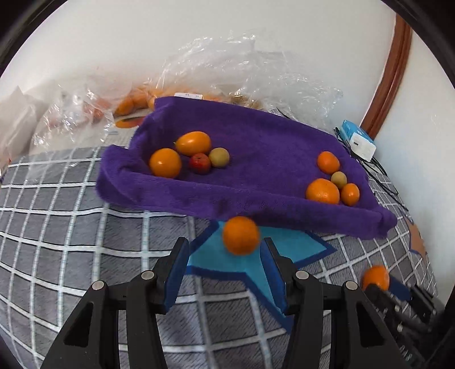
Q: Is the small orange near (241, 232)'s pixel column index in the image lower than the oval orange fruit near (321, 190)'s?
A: yes
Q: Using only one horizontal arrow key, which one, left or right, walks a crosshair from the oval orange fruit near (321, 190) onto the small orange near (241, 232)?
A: left
